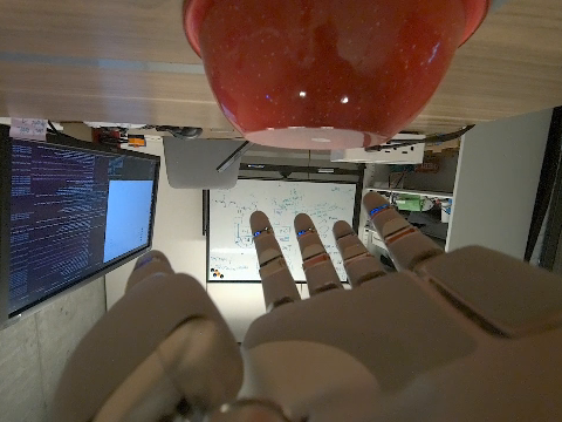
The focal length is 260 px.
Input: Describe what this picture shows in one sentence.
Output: An upside-down view of an office shows a robotic hand reaching near a shiny red bowl on a wooden surface, with a screen of text and a whiteboard in the background.
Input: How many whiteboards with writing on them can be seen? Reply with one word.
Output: One
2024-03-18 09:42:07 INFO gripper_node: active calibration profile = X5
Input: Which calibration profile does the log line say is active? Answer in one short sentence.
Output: The active calibration profile is X5.
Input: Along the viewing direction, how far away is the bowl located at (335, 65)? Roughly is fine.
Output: 11 centimetres
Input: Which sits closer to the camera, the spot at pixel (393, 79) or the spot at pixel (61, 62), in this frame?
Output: The spot at pixel (393, 79)
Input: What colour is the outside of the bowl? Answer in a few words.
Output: Red with light speckles
